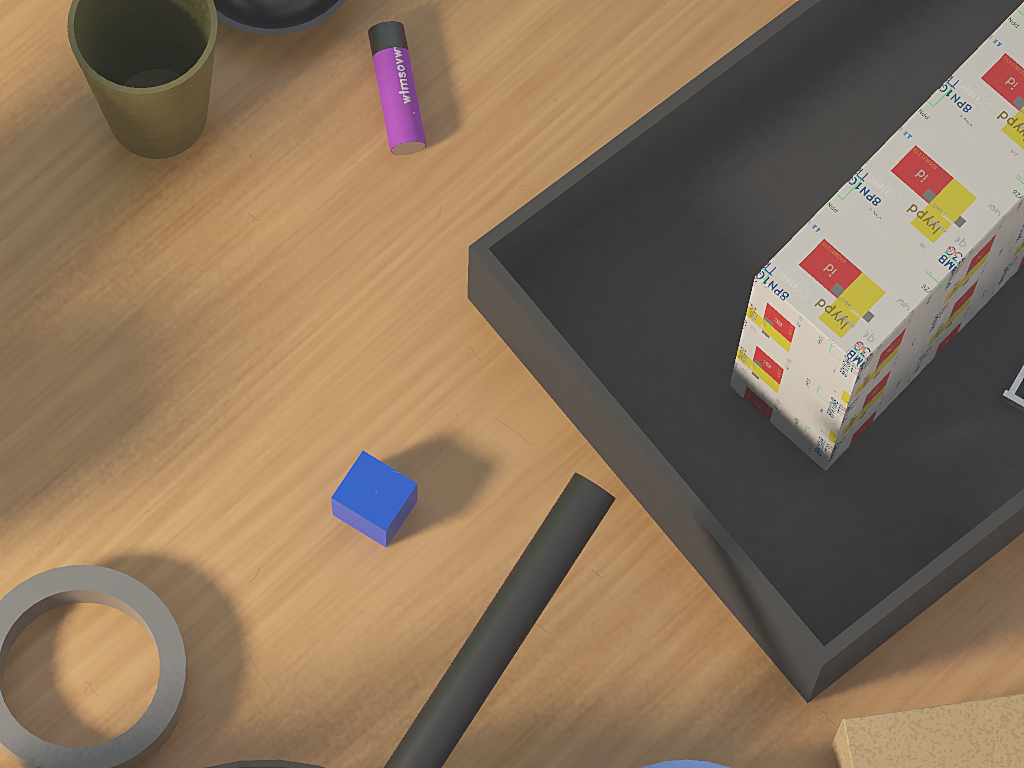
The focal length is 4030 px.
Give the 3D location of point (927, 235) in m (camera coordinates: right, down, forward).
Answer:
(0.187, -0.067, 1.813)

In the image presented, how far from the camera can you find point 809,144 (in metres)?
2.00

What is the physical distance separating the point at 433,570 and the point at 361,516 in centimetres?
4.9

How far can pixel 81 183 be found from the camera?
199.0cm

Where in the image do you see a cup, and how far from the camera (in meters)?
(147, 60), 1.996 meters

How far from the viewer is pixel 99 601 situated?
6.299 ft

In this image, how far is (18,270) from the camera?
6.482 feet

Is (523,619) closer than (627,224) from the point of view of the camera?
Yes

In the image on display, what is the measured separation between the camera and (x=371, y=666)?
1919mm

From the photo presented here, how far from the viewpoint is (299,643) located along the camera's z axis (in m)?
1.92

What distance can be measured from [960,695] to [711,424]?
177mm

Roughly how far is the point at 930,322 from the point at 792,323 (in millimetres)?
85

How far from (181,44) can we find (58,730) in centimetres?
34.1

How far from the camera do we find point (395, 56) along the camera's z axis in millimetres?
1994

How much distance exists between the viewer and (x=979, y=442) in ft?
6.42

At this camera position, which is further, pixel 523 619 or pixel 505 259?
pixel 505 259

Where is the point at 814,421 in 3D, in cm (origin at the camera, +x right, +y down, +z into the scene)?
(14.3, 1.8, 190.2)
